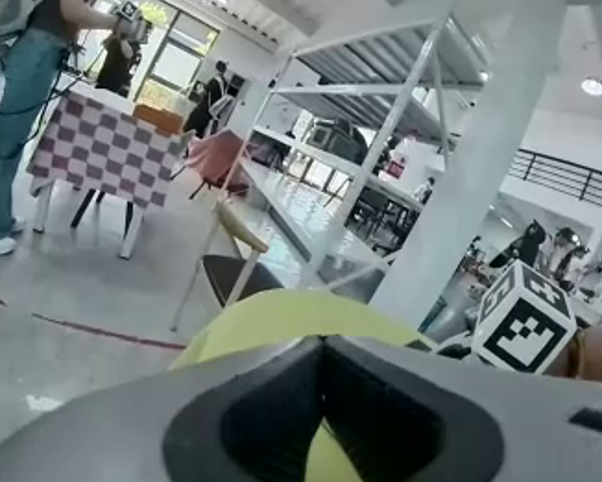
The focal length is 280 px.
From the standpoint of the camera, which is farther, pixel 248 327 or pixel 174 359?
pixel 174 359

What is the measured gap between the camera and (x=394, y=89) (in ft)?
3.756

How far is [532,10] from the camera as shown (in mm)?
963

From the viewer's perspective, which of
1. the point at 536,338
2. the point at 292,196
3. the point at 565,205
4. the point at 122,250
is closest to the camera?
the point at 536,338

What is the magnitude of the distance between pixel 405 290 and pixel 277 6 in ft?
14.131

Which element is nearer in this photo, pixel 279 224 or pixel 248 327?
pixel 248 327

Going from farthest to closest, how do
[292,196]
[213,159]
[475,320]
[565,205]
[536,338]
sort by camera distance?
[565,205], [213,159], [292,196], [475,320], [536,338]

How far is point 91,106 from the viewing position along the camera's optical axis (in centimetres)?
106.7

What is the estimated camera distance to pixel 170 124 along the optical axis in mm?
1301

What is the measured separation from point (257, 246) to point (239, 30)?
5.298 m

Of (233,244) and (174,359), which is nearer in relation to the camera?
(174,359)

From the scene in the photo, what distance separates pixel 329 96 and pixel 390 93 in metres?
0.856

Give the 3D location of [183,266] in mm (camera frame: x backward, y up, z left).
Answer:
(-1805, -183, 777)

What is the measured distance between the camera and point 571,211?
4.862 meters

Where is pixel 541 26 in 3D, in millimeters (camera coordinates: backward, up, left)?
(-929, 1127, -1317)

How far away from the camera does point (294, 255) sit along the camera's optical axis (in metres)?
2.640

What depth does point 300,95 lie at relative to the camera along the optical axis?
7.296 ft

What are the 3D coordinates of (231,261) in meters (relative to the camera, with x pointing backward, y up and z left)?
(-1.263, -0.096, 0.314)

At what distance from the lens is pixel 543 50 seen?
998 millimetres

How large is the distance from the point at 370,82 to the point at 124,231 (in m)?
2.402

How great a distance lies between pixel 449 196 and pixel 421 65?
66.2cm

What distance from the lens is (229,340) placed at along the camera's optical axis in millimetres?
343

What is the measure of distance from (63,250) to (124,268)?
34.8 cm
